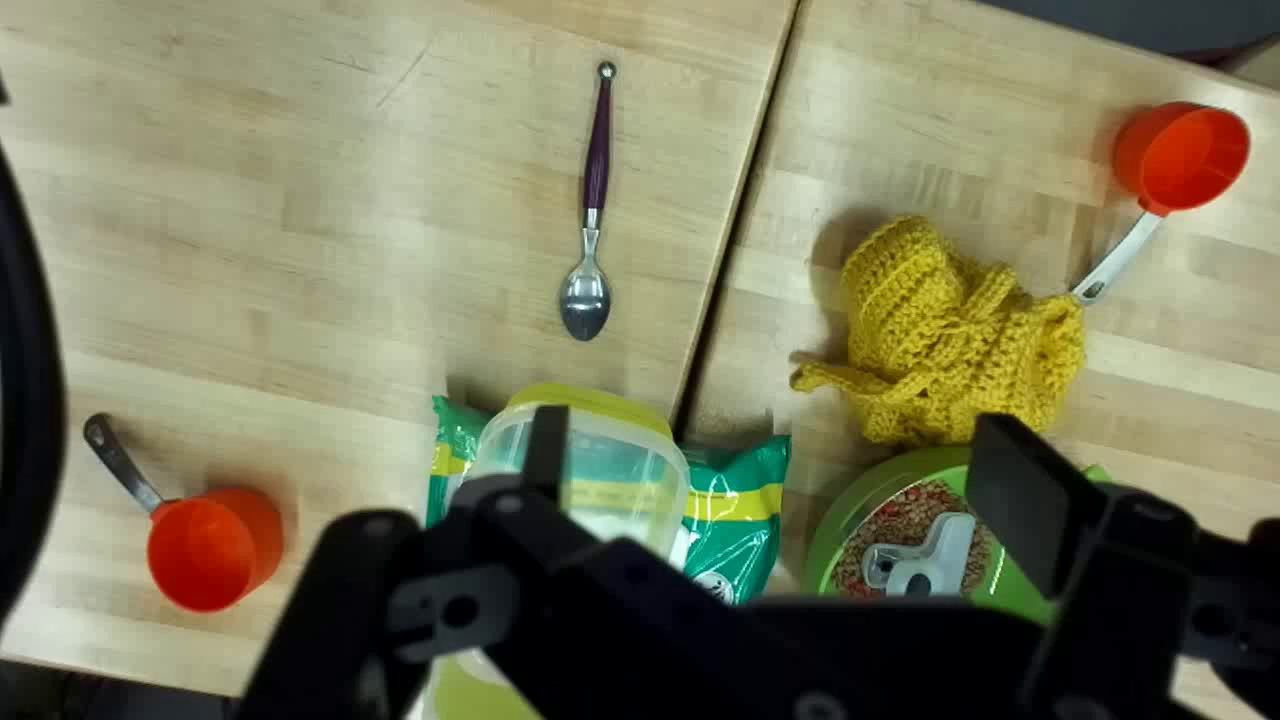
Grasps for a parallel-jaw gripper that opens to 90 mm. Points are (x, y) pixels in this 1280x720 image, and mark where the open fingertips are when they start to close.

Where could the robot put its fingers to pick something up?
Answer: [[529, 321], [641, 283]]

